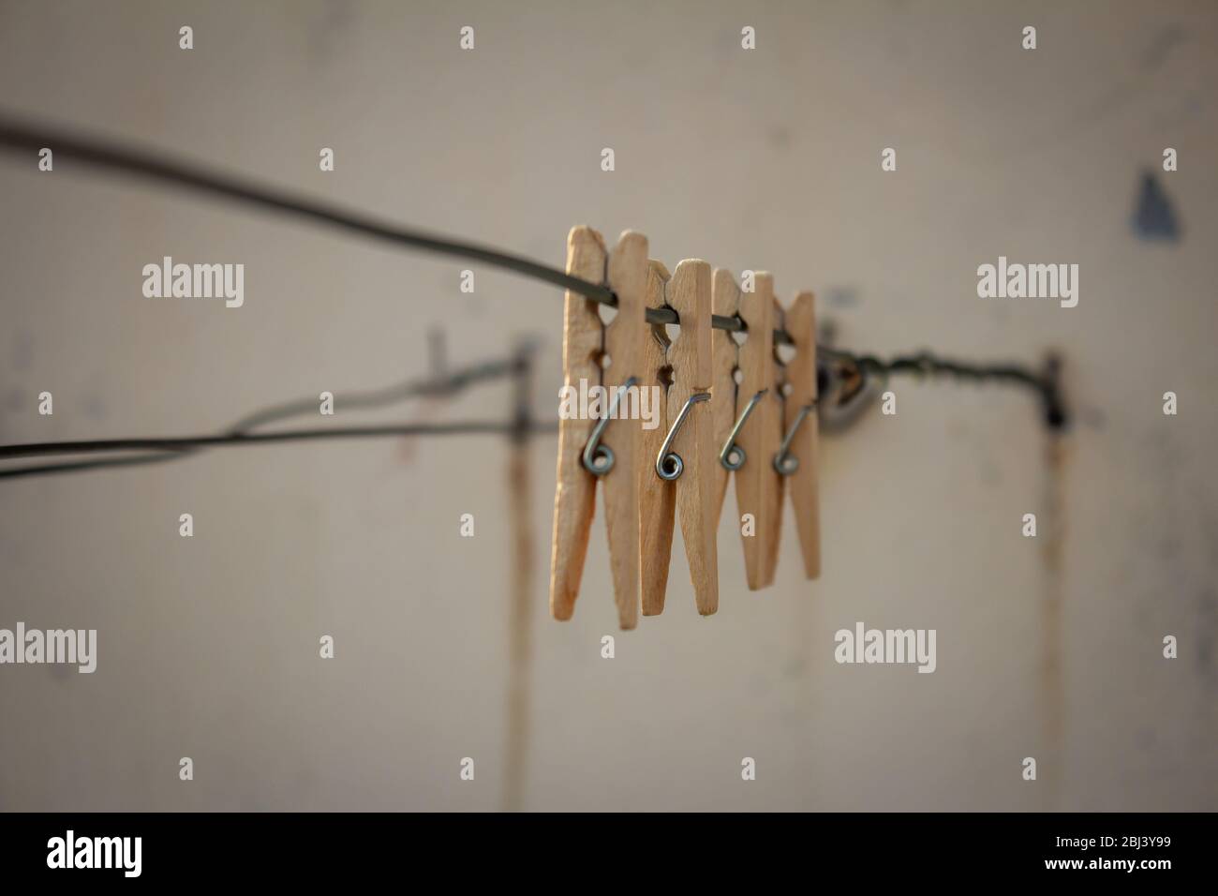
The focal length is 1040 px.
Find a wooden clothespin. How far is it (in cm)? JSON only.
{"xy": [608, 432], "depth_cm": 19.0}
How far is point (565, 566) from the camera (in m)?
0.188
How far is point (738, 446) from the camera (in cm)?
23.8
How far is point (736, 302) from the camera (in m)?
0.240
